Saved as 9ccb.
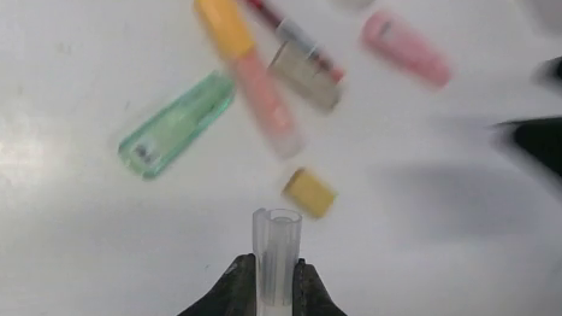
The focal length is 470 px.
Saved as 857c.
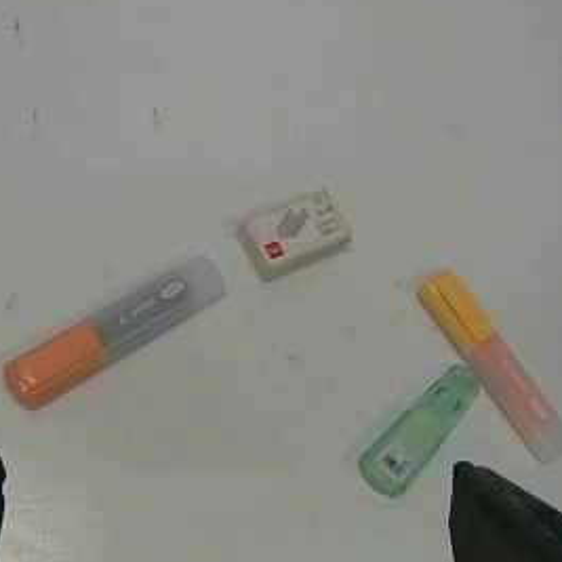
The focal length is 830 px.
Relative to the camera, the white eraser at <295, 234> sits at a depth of 43.3 cm.
